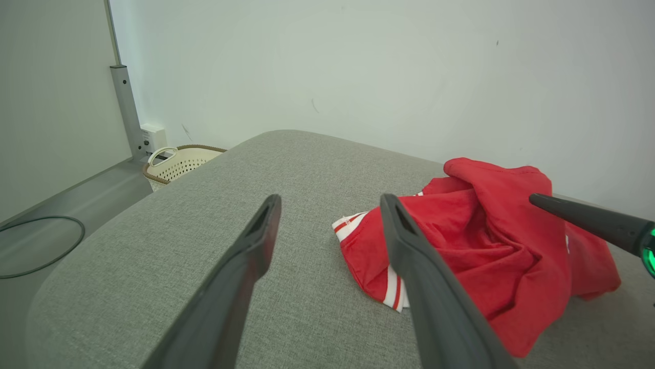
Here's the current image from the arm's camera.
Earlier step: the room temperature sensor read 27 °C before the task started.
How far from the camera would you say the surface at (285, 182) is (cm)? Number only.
32.4

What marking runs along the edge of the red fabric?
White and red stripes

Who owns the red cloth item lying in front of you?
I can't tell who owns it from the photo.

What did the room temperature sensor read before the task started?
The room temperature sensor read 27 °C.

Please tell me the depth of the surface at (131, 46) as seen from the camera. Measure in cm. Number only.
72.6

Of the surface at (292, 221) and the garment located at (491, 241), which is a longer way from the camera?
surface at (292, 221)

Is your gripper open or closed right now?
My gripper is open, with a gap between its two fingers.

